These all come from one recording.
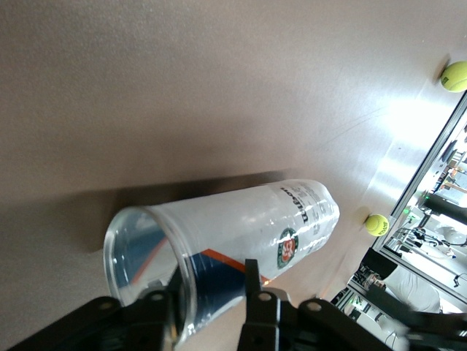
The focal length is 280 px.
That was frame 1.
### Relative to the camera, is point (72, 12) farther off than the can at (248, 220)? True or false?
false

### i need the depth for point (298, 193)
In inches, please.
approximately 8.9 inches

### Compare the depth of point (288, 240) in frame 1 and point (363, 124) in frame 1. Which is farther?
point (363, 124) in frame 1

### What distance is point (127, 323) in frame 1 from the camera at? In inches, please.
approximately 4.3 inches

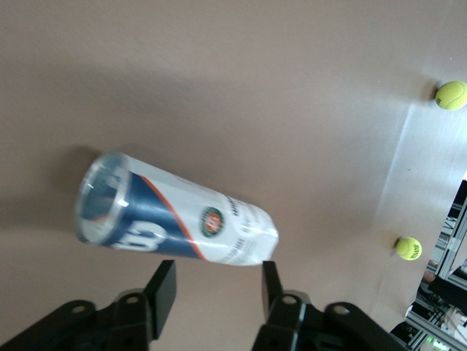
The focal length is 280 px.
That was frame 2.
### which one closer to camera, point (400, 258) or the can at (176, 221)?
the can at (176, 221)

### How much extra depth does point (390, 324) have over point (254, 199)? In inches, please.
approximately 32.9 inches

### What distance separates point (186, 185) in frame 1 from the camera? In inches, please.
approximately 7.9 inches

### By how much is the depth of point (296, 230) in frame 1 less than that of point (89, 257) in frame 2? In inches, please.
2.8 inches

